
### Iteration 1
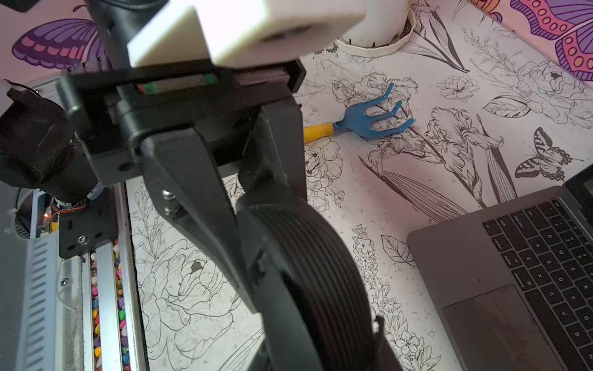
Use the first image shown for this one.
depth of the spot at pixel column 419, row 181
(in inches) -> 14.7 inches
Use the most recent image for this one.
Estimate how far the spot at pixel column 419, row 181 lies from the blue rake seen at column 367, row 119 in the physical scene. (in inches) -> 4.8 inches

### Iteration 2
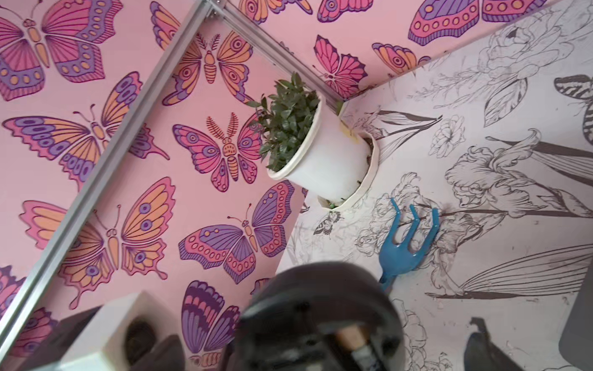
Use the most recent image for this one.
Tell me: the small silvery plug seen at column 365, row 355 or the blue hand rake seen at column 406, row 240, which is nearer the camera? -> The small silvery plug
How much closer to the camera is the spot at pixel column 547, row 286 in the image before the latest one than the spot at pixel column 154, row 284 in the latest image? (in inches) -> 13.6 inches
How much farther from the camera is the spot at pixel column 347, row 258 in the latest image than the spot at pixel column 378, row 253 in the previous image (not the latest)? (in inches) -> 4.9 inches
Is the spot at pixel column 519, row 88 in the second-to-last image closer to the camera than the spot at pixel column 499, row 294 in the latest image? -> No
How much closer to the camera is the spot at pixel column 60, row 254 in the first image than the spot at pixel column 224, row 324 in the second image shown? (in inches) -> 11.1 inches
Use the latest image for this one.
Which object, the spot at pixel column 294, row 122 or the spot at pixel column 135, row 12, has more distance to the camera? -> The spot at pixel column 135, row 12
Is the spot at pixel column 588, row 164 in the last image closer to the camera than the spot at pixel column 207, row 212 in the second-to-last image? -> No
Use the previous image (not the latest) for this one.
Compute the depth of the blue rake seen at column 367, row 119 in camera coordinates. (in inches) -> 17.0 inches
